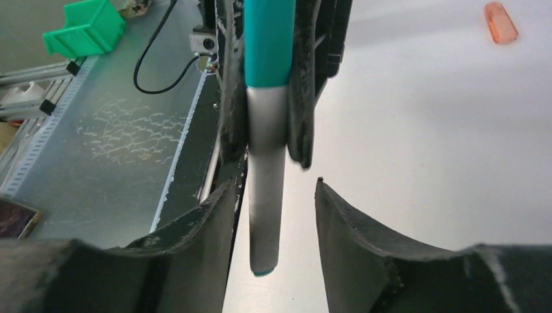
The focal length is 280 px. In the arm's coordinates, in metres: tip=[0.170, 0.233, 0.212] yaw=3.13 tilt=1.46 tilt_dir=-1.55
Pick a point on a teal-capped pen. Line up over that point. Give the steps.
Teal-capped pen: pixel (269, 14)
Spot straight below the gripper: (324, 264)
Offset right in the picture ≈ 0.025 m (measured parallel to the ground, though from here the point appears left of the landing spot)
Offset up in the picture ≈ -0.001 m
Picture right, in the arm's axes = (cos(yaw), sin(yaw)) = (cos(3.13), sin(3.13)) = (-1.000, 0.012)
Picture up, in the arm's axes = (-sin(yaw), cos(yaw)) = (-0.012, -1.000)
Move = offset right · picture right + offset up · picture up = 0.025 · (-1.000, 0.012) + (-0.001) · (-0.012, -1.000) = (-0.025, 0.001) m
New position = tip + move = (0.170, 0.233) + (-0.025, 0.001) = (0.145, 0.234) m
Distance to move = √((-0.025)² + 0.001²) = 0.025 m
Lined up before moving (within 0.02 m)? 0.025 ≥ 0.02, so no
